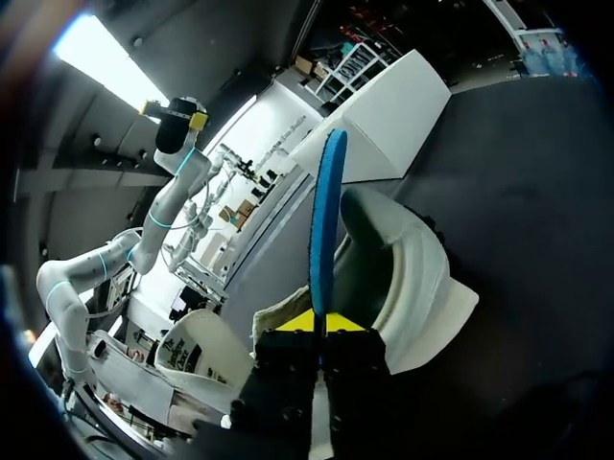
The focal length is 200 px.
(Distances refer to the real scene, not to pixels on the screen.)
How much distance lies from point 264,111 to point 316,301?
500.3 centimetres

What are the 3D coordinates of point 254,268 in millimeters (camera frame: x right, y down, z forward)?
(-251, 124, 724)

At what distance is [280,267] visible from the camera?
49.9 centimetres

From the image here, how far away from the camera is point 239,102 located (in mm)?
3584

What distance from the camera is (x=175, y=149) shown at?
29.8cm

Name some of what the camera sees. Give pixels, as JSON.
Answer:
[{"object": "insole", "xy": [326, 220]}]

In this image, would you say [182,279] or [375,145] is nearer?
[375,145]

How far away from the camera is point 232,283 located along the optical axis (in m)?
1.060

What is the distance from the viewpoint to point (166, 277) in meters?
3.752

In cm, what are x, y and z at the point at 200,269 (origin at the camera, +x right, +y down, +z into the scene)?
(-120.7, 34.0, 174.3)

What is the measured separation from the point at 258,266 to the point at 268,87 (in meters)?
4.931

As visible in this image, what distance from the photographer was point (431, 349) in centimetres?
11.7

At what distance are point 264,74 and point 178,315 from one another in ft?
19.597

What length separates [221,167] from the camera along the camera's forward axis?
1.330 m

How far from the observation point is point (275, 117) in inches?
158.04

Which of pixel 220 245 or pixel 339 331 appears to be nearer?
pixel 339 331

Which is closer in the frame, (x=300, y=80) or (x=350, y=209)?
(x=350, y=209)

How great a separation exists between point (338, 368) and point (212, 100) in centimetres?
522.4
